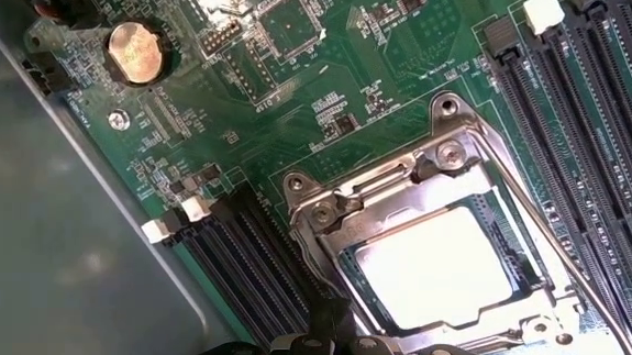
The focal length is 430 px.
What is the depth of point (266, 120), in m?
0.146
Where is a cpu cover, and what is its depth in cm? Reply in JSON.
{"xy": [381, 190], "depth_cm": 14.0}
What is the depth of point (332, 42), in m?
0.131
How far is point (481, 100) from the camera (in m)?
0.127
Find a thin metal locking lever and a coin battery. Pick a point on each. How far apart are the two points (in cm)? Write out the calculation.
Thin metal locking lever: pixel (557, 252), depth ≈ 13.7 cm
Coin battery: pixel (139, 51), depth ≈ 14.2 cm
Difference in the image plane ≈ 15.1 cm
Depth difference = 14.2 − 13.7 = 0.5 cm
Straight-line distance = √(difference in the image plane² + depth difference²) = √(15.1² + 0.5²) = 15.1 cm
